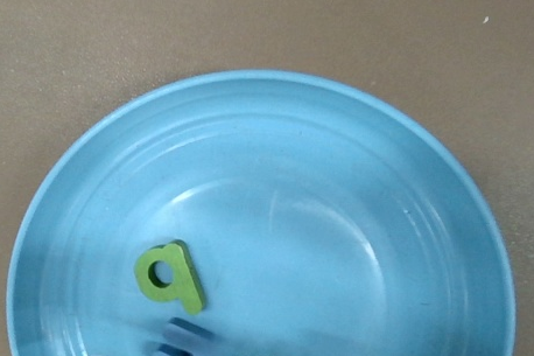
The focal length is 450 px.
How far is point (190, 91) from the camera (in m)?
0.164
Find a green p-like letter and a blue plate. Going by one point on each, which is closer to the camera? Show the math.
Green p-like letter: pixel (169, 274), depth: about 19.5 cm
Blue plate: pixel (390, 152), depth: about 16.8 cm
Depths: 16.8 < 19.5
Closer: blue plate
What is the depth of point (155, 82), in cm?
18.8
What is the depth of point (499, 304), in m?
0.168
